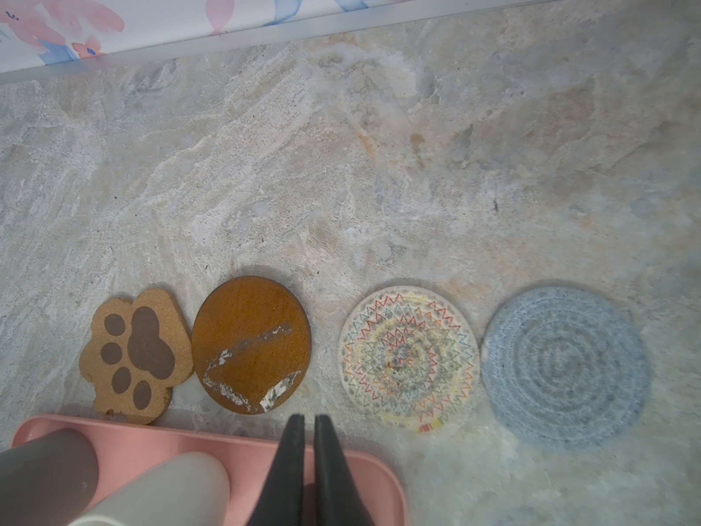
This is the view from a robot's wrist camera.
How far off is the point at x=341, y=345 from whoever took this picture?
Looks like 25.1 cm.
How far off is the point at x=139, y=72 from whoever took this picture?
Looks like 30.1 cm.
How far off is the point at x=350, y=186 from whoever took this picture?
Looks like 26.7 cm.
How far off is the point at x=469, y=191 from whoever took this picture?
Looks like 25.8 cm.
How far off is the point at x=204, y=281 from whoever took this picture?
Looks like 27.0 cm.
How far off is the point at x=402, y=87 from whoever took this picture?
Looks like 27.2 cm.
